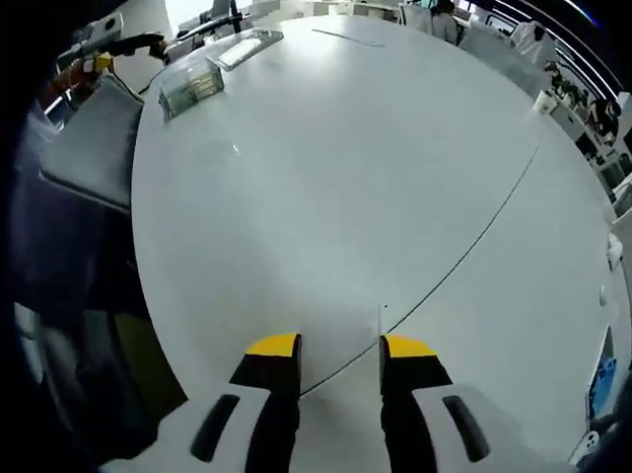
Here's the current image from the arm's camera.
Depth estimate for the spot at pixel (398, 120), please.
around 8.8 inches
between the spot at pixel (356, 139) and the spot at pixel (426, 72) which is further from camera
the spot at pixel (426, 72)
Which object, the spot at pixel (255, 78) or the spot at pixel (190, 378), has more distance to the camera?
the spot at pixel (255, 78)
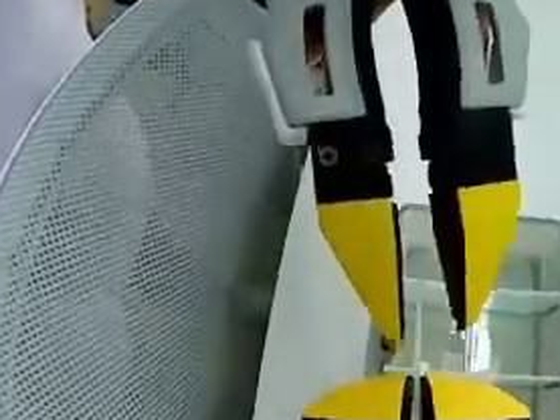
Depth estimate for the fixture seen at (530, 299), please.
around 8.8 inches
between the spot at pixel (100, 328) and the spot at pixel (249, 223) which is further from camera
the spot at pixel (249, 223)
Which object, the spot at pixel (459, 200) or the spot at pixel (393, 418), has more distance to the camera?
the spot at pixel (459, 200)
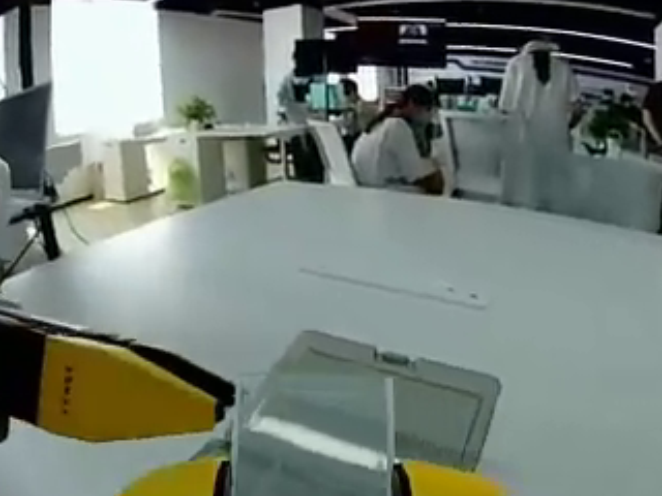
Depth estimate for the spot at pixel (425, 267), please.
around 27.1 inches
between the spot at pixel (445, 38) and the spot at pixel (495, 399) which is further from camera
the spot at pixel (445, 38)
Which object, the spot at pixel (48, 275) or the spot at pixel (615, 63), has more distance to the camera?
the spot at pixel (615, 63)
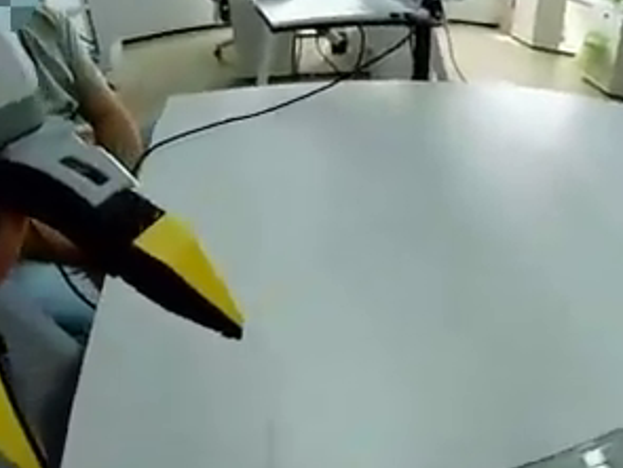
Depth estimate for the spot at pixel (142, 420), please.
around 9.7 inches
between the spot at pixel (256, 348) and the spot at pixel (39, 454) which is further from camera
the spot at pixel (256, 348)
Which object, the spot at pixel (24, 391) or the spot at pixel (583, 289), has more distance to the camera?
the spot at pixel (583, 289)
